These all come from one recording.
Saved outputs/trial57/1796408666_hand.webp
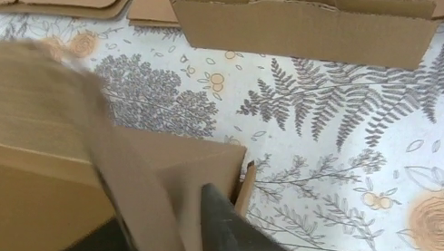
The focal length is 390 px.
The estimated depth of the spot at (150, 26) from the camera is 14.3 inches.
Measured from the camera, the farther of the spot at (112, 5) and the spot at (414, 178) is the spot at (112, 5).
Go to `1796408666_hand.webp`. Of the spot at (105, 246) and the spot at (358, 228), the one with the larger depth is the spot at (358, 228).
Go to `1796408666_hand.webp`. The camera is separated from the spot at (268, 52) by 12.9 inches.
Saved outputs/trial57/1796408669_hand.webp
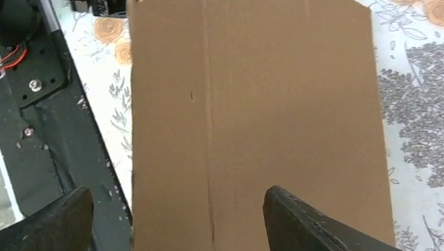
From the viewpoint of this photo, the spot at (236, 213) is 7.1 inches away.
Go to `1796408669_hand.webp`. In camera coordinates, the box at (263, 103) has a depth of 8.3 inches.
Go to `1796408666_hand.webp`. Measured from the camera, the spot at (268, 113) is 12.5 inches away.
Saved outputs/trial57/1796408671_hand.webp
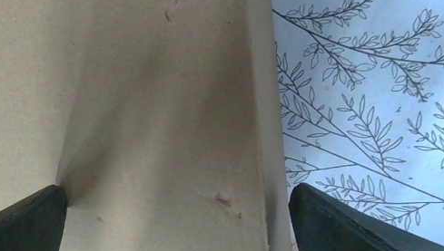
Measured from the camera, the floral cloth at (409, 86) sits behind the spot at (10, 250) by 2.9 inches.
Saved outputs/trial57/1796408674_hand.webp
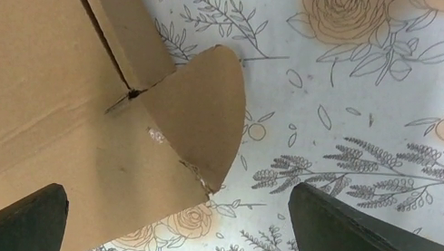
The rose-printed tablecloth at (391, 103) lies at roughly 7.8 inches from the camera.
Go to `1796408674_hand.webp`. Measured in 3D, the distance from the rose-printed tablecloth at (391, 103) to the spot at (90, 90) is 5.5 inches.
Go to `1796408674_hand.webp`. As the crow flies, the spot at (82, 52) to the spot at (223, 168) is 3.2 inches.
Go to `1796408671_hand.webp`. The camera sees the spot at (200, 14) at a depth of 4.3 inches.
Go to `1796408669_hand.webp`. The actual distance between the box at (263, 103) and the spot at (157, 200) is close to 3.5 inches.
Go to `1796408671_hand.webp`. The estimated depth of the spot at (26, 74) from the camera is 5.0 inches.
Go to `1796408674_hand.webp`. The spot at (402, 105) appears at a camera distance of 7.7 inches.
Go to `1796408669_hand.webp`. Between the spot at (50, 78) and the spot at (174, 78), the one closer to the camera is the spot at (174, 78).
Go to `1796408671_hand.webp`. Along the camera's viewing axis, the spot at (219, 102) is 4.6 inches out.
